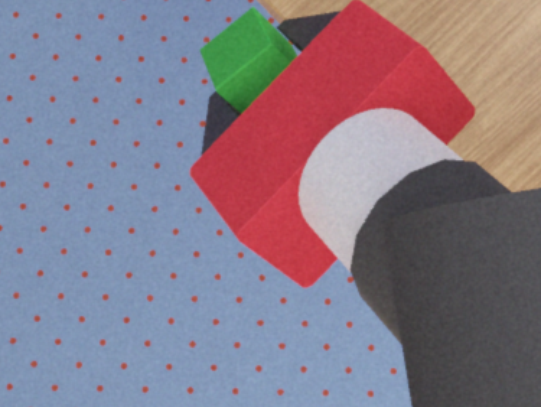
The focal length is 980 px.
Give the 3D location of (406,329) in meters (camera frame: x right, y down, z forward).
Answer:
(0.047, 0.043, 0.339)

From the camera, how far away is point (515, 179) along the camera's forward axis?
618 millimetres

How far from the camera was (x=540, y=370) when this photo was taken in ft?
0.979

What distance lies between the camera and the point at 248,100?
509 millimetres

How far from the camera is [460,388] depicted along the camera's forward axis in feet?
1.025

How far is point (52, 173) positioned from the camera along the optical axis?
133.2cm

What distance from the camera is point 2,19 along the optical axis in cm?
135.7

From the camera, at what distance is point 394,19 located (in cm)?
63.3

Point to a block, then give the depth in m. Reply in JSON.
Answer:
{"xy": [247, 58], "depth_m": 0.495}

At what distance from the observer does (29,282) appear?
132.2cm
